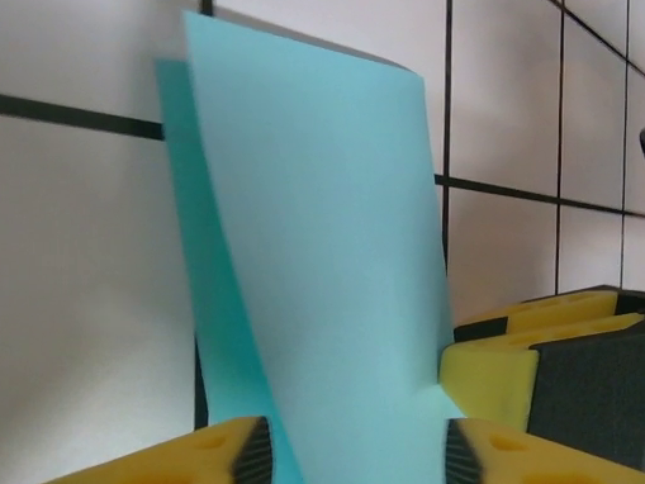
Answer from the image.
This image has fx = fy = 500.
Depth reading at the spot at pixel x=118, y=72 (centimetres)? approx. 11.1 centimetres
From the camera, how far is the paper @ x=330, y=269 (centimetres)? approx. 15.0 centimetres
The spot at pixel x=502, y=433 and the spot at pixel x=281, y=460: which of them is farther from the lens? the spot at pixel x=281, y=460
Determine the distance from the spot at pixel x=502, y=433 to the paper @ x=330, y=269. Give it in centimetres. approx. 7.9 centimetres
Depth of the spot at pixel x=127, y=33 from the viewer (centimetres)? approx. 11.2 centimetres
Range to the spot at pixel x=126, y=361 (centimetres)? approx. 11.2 centimetres
